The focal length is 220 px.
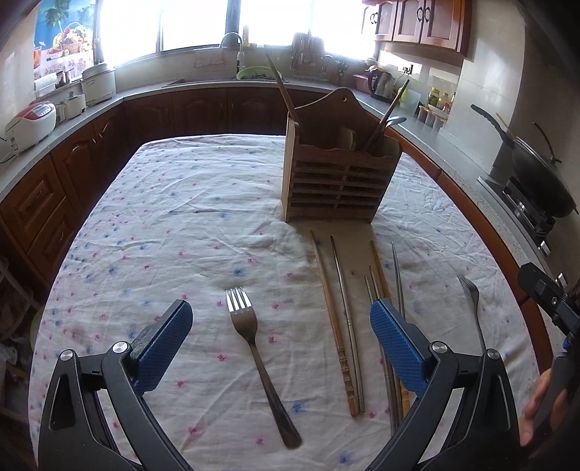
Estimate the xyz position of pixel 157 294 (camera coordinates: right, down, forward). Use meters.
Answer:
(-0.133, 0.062, 0.215)

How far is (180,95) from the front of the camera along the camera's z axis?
1048 mm

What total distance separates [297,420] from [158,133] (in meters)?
1.57

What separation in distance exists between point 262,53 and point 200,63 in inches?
19.64

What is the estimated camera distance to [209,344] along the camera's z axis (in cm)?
18.7

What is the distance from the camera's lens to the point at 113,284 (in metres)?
0.21

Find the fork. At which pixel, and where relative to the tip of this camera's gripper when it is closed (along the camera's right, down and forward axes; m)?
[254, 356], offset (-0.022, 0.073, 0.052)

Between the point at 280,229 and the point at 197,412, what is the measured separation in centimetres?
24.2

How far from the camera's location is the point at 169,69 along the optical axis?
1.28 m

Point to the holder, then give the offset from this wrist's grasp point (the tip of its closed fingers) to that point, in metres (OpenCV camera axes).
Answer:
[339,182], offset (0.078, -0.107, 0.145)

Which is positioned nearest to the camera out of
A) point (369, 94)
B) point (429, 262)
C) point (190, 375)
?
point (190, 375)

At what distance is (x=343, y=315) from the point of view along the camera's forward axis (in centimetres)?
22.2

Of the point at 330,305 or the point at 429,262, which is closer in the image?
the point at 330,305

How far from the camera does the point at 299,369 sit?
180mm

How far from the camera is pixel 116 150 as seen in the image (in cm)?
104.4

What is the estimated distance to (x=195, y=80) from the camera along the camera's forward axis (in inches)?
51.72

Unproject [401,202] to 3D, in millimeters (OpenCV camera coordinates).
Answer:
(240, -70, 389)

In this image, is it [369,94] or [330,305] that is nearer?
[330,305]

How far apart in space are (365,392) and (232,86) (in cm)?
141.7
